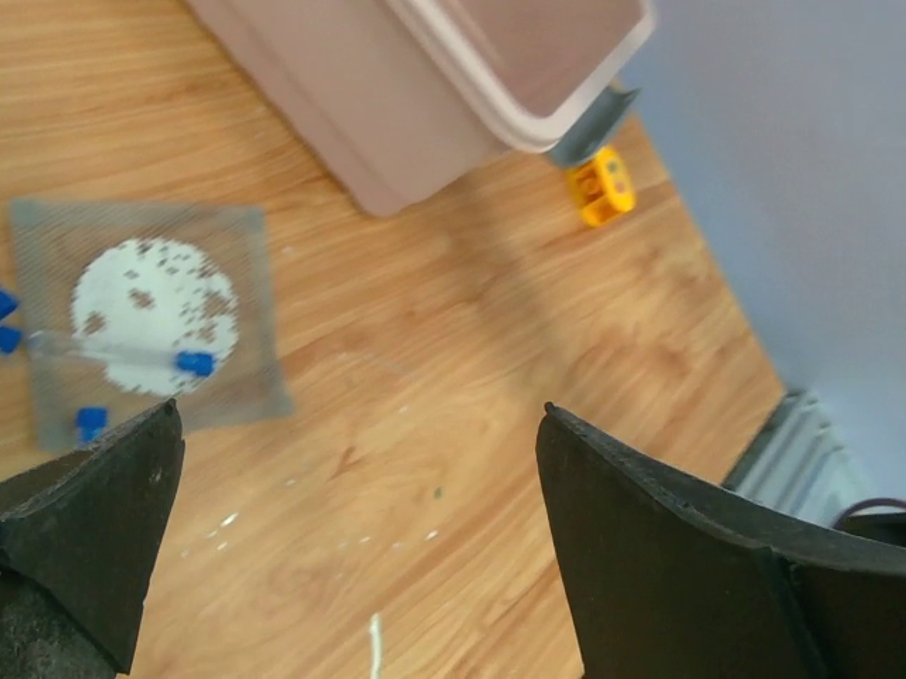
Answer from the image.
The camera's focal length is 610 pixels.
Q: Measuring sideways from the blue cap at [194, 361], which edge of the frame, left or right, could a ruler reach only in the longest distance?
A: right
Q: Would the blue cap at [194, 361] be in the half of this photo touching the neighbouring image if the neighbour went on the right?
A: no
